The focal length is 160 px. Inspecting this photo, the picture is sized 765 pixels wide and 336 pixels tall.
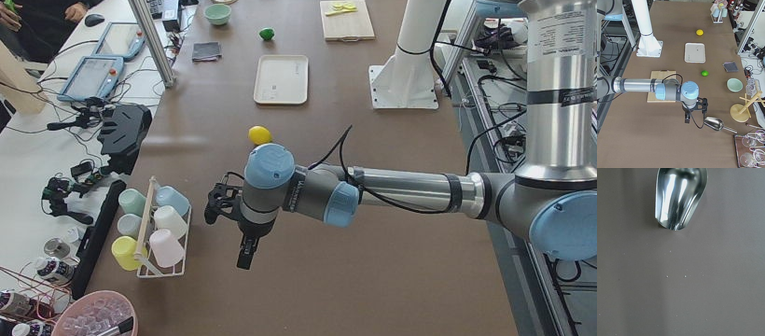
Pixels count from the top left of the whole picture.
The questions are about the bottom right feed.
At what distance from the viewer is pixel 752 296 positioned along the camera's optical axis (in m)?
0.347

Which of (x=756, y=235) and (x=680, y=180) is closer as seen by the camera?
(x=680, y=180)

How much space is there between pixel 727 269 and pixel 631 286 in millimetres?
213

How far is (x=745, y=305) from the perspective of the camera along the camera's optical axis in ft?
1.141

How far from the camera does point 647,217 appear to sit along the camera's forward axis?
0.354 meters

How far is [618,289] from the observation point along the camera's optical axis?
13.99 inches

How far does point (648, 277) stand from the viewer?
0.354m

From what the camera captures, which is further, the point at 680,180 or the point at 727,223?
the point at 727,223

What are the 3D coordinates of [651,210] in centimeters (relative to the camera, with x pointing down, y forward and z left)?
(-9.0, 35.4, 6.6)

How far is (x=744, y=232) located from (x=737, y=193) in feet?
0.284

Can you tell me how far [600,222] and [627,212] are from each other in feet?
0.212

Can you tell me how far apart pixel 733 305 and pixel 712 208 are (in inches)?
8.43

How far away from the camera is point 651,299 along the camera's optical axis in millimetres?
353

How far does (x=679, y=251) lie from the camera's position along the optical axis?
352mm

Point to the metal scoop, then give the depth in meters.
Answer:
[680,196], 0.328 meters

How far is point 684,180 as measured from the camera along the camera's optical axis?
32.6 centimetres

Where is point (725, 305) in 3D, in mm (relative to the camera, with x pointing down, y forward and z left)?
(116, 349, -95)
